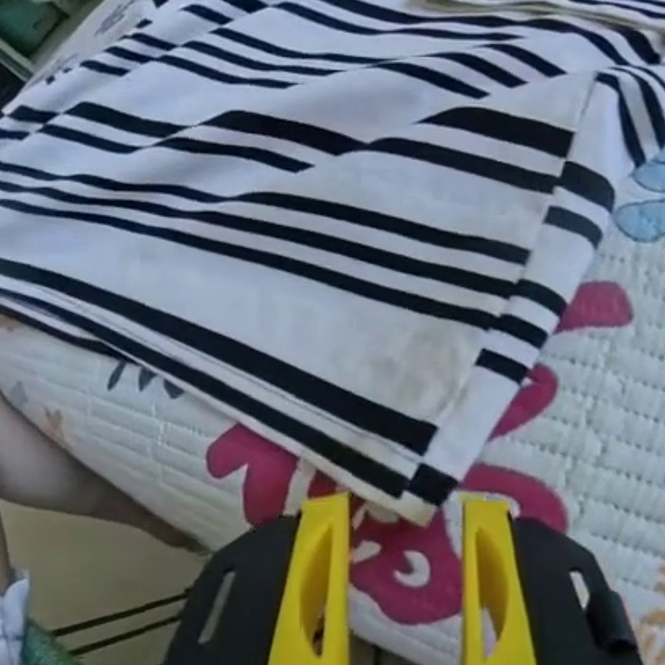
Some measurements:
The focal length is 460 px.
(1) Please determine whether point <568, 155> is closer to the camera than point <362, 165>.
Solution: Yes
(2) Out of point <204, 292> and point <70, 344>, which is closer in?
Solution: Should be point <204, 292>.
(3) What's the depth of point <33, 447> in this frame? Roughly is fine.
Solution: Estimated at 501 mm.
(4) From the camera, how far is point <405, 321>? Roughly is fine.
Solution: About 243 mm from the camera.
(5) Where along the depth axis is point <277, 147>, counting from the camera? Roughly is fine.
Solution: Close to 336 mm.
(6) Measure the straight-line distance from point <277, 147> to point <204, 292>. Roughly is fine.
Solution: The distance is about 117 mm.
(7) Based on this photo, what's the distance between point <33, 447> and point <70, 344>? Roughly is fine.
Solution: I'd say 221 mm.
